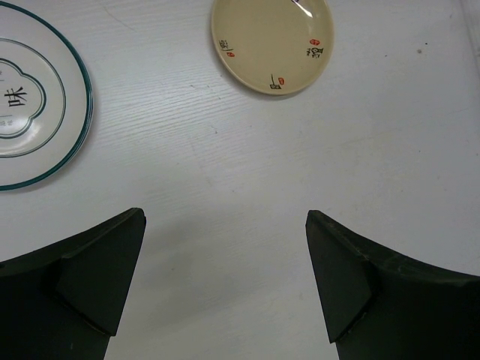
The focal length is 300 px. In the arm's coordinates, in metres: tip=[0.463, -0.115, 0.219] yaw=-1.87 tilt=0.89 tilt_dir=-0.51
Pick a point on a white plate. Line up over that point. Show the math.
White plate: at (46, 88)
Spot straight below the gripper: (188, 194)
Error right in the picture ≈ -0.146 m
Error up in the picture ≈ 0.112 m
Picture right, in the arm's axes = (cos(yaw), sin(yaw)) = (cos(-1.87), sin(-1.87)) = (-0.295, -0.956)
Picture up, in the arm's axes = (-sin(yaw), cos(yaw)) = (0.956, -0.295)
Move = error right × picture right + error up × picture up = -0.146 × (-0.295, -0.956) + 0.112 × (0.956, -0.295) = (0.150, 0.107) m
Target = tip + move = (0.463, -0.115) + (0.150, 0.107) = (0.613, -0.008) m
Length of the move = √(0.150² + 0.107²) = 0.184 m
Lined up to begin with (within 0.02 m)? 0.184 ≥ 0.02, so no
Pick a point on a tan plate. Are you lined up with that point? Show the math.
Tan plate: at (274, 44)
Spot straight below the gripper: (188, 194)
Error right in the picture ≈ 0.101 m
Error up in the picture ≈ 0.180 m
Picture right, in the arm's axes = (cos(yaw), sin(yaw)) = (cos(-1.87), sin(-1.87)) = (-0.295, -0.956)
Picture up, in the arm's axes = (-sin(yaw), cos(yaw)) = (0.956, -0.295)
Move = error right × picture right + error up × picture up = 0.101 × (-0.295, -0.956) + 0.180 × (0.956, -0.295) = (0.142, -0.150) m
Target = tip + move = (0.463, -0.115) + (0.142, -0.150) = (0.605, -0.265) m
Length of the move = √(0.142² + (-0.150)²) = 0.207 m
Lined up (within 0.02 m)? 0.207 ≥ 0.02, so no
